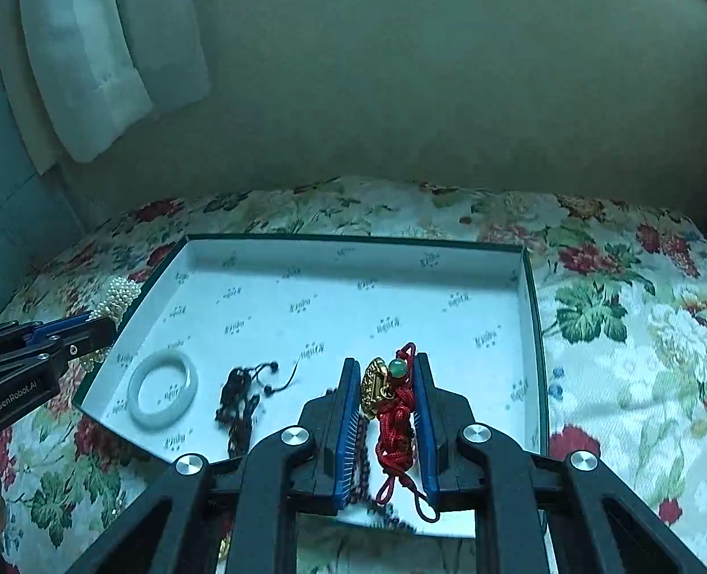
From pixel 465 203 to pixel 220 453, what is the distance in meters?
0.352

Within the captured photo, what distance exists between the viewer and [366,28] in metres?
0.355

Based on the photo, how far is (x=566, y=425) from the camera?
0.179 m

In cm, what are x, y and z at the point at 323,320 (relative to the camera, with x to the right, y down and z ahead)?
(-2.3, 2.6, 27.3)

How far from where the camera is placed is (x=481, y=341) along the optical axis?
0.235 m

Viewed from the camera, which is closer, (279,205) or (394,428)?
(394,428)

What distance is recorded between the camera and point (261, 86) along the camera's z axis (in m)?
0.430

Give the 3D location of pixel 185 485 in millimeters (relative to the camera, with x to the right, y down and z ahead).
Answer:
(-36, 41, 58)

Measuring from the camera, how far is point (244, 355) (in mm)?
260

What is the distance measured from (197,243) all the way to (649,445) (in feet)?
1.403

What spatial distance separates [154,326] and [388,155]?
374mm

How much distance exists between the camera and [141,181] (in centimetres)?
56.0

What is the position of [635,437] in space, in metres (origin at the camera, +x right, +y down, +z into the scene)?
(0.180, 0.100, 0.156)

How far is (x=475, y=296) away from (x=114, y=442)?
1.042 feet

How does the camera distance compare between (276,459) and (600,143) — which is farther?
(600,143)

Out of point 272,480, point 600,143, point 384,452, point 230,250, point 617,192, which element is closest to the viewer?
point 272,480

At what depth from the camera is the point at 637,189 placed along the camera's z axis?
40.1 centimetres

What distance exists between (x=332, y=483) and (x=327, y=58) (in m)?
0.473

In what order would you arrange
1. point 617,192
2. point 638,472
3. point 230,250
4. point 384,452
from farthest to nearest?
1. point 617,192
2. point 230,250
3. point 638,472
4. point 384,452

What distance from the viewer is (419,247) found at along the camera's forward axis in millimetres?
276

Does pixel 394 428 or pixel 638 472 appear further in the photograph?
pixel 638 472

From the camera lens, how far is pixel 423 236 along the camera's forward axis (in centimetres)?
34.1

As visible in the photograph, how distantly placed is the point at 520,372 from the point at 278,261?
22.8 cm
